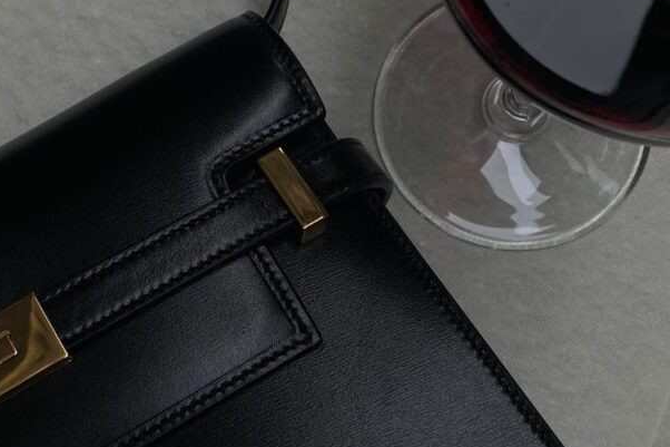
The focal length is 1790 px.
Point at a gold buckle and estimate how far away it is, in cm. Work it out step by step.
Location: (295, 192)
Edges: (269, 149), (319, 235)
Size in the image = sqrt((319 - 269)^2 + (235 - 149)^2) = 99 px
Physical size: about 2.4 cm
Depth = focal length * physical size / size in the image = 1790 * 2.4 / 99 = 43.4 cm
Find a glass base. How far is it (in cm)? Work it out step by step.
Location: (489, 147)
Edges: (380, 75), (601, 219)
Size in the image = sqrt((601 - 380)^2 + (219 - 75)^2) = 264 px
Physical size: about 7.7 cm
Depth = focal length * physical size / size in the image = 1790 * 7.7 / 264 = 52.2 cm
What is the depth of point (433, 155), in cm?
52.3
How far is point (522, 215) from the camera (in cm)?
51.8
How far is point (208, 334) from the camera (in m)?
0.424
